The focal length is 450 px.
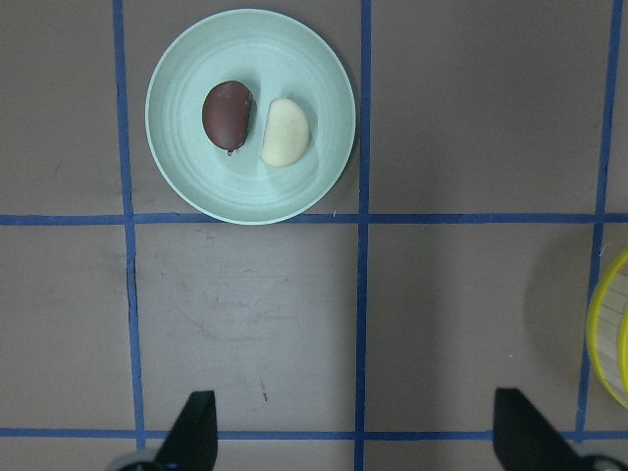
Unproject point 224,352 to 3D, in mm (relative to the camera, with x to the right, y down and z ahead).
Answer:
(-101, 127, 487)

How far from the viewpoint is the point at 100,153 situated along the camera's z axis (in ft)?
1.509

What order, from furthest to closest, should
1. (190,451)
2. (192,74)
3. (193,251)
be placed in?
(193,251), (192,74), (190,451)

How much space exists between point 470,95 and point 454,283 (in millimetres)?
191

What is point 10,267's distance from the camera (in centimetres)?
47.6

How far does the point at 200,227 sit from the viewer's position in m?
0.469

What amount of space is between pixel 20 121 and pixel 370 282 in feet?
1.287

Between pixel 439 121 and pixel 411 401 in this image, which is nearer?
pixel 439 121

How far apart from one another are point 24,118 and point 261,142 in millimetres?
242

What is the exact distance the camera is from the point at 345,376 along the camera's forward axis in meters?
0.490

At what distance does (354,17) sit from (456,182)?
19.1cm

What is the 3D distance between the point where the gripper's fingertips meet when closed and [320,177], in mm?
313

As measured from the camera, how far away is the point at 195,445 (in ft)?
0.405

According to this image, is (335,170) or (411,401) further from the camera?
(411,401)

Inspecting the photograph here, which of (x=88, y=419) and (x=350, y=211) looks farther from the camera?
(x=88, y=419)

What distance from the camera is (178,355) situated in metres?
0.488

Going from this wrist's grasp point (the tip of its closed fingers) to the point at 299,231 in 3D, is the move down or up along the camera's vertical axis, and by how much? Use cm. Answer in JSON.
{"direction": "up", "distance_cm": 6.2}

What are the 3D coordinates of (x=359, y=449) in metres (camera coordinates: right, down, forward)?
(0.046, 0.238, 0.501)

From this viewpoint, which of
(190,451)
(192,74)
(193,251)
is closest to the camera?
(190,451)

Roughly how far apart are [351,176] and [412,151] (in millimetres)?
66

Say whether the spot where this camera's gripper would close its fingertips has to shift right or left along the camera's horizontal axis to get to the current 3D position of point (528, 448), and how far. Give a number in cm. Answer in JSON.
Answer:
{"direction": "right", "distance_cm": 4.5}

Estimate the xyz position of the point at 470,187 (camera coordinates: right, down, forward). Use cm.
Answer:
(15.5, -4.8, 46.2)

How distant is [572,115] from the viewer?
1.486 ft

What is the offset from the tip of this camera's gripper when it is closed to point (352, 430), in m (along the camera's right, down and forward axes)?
(0.026, 0.156, 0.337)

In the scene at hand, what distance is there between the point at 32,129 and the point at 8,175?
5.5cm

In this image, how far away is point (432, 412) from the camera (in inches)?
19.47

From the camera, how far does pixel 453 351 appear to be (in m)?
0.485
